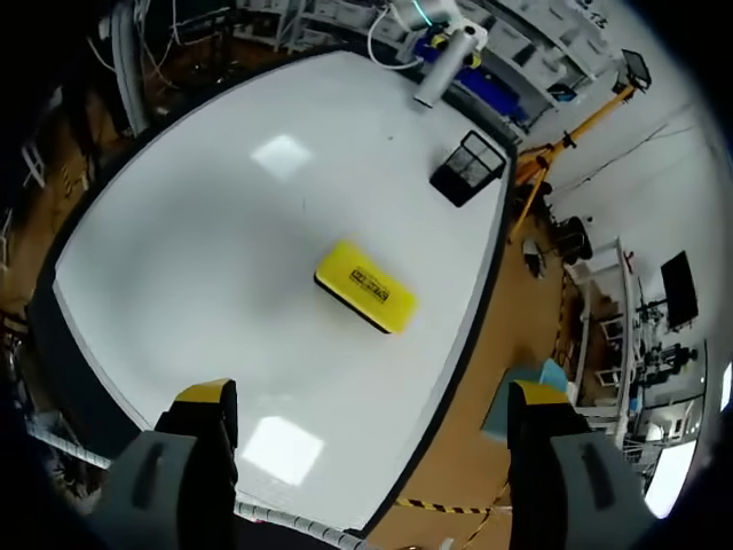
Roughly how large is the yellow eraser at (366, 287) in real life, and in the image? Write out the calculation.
Real size ≈ 11.0 cm
Opposite edges: (325, 256), (409, 319)
Size in the image = √((409 - 325)² + (319 - 256)²) = 105 px
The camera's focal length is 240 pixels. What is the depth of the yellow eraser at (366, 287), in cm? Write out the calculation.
Depth = focal length · real size / size in the image = 240 · 11.0 / 105 = 25.1 cm
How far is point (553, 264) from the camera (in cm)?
186.8
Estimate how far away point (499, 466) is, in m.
1.07
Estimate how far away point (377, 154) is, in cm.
35.1
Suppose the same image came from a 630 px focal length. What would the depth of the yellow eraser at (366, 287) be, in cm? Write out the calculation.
Depth = focal length · real size / size in the image = 630 · 11.0 / 105 = 66.0 cm
